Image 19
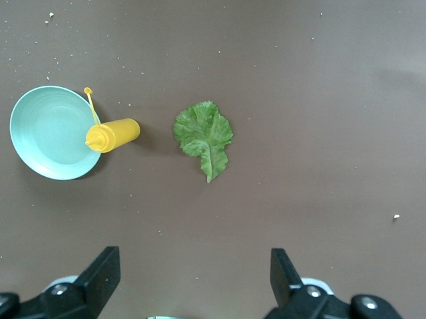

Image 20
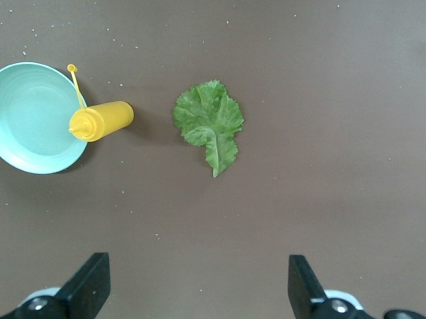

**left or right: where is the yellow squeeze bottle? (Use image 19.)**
left

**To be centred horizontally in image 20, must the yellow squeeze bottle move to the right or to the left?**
right

